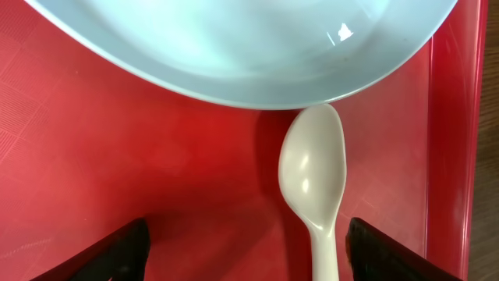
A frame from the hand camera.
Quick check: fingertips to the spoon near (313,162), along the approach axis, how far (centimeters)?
2.1 cm
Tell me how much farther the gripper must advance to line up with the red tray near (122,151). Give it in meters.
0.009 m
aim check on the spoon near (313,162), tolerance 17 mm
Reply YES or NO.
NO
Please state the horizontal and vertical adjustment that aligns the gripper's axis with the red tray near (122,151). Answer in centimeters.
4.5 cm to the left, 2.9 cm up
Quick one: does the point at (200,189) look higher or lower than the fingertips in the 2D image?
higher
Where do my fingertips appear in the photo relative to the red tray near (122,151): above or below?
below
